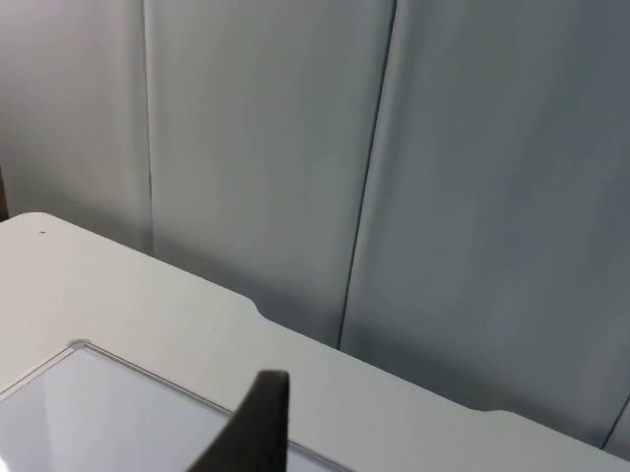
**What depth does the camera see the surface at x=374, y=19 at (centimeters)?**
Roughly 71.9 centimeters.

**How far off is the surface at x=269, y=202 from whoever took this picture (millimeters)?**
Roughly 922 millimeters.

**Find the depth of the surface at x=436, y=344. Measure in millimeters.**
Roughly 876 millimeters.

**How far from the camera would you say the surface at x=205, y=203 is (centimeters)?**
Roughly 99.2 centimeters.

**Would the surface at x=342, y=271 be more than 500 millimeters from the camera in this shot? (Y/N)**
Y.

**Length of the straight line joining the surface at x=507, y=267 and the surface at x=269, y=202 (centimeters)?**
Roughly 36.4 centimeters.

